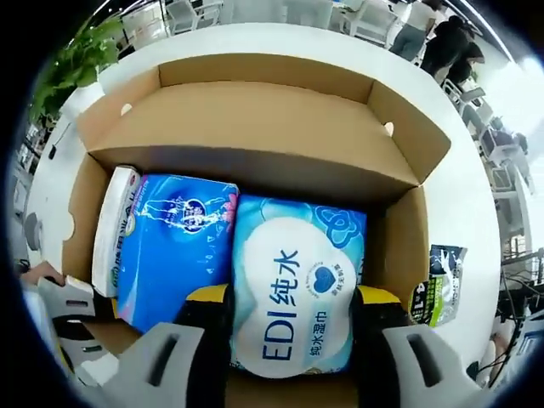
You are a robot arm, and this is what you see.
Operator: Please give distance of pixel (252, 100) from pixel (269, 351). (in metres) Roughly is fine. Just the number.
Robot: 0.19
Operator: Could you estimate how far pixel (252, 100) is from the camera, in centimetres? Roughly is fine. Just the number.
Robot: 14
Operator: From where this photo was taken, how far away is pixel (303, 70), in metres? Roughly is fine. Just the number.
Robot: 0.17
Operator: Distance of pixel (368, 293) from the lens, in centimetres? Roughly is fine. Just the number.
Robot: 9
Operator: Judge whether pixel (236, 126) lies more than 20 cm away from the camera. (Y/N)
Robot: N.
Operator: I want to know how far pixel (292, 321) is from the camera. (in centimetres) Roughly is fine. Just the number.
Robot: 9
